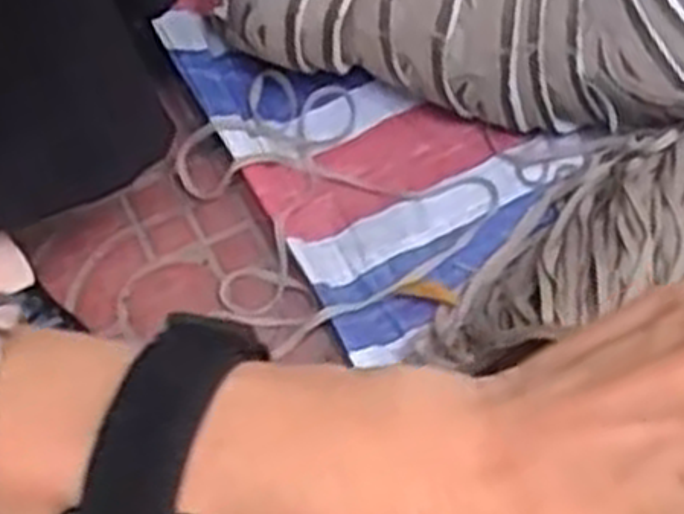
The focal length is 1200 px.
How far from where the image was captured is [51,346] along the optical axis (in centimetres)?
28.3

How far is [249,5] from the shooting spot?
0.977 metres

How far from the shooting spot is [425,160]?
103.7cm

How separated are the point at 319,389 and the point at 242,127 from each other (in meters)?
0.756

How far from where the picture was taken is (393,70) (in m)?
1.002

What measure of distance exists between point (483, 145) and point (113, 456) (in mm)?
800

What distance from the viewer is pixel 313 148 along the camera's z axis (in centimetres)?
102.6

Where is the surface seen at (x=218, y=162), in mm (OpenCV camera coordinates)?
(-103, -80, 1025)

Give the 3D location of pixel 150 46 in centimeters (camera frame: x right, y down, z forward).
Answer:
(-16.0, -17.7, 101.5)

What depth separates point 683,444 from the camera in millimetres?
243

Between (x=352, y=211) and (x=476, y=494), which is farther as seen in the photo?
(x=352, y=211)

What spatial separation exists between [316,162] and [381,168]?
5.7cm

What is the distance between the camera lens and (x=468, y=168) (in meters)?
1.029

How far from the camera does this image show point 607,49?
931 mm

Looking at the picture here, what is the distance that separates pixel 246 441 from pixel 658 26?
2.424 feet

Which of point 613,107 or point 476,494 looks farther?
point 613,107

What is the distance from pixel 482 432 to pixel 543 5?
0.733 meters

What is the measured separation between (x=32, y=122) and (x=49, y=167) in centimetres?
4.0

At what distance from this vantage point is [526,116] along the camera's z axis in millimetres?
998

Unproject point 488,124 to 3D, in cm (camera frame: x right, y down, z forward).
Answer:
(12.5, -11.4, 101.7)
